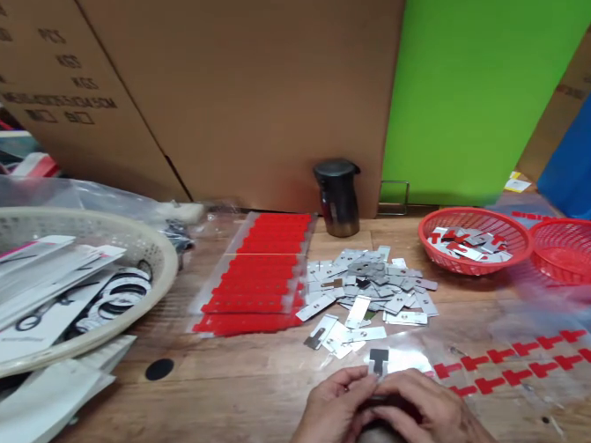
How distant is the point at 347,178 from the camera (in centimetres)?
49.0

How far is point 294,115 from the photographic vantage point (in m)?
0.503

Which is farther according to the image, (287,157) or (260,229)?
(260,229)

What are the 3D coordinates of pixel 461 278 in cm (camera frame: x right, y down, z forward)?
(28.0, 12.6, 41.0)

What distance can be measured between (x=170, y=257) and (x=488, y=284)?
0.515 meters

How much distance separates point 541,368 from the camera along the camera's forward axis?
26.6 cm

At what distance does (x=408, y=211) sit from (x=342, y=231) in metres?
0.183

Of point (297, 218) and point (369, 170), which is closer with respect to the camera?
point (369, 170)

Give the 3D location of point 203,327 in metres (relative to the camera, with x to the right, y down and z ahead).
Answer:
(-0.135, 0.212, 0.442)

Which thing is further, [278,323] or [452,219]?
[452,219]

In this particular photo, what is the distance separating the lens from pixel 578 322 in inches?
11.99

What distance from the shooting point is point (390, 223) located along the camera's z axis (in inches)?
23.04

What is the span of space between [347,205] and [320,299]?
0.234 m

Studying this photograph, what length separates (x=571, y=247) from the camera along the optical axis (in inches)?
16.09

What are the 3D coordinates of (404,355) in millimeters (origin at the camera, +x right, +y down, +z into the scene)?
(142, 237, 324)

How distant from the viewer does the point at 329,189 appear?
0.486 m

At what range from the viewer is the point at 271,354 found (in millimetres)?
377

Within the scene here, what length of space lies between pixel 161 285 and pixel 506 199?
0.758 meters

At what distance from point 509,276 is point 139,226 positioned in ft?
2.108

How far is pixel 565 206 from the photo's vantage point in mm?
492

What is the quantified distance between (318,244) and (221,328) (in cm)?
25.9
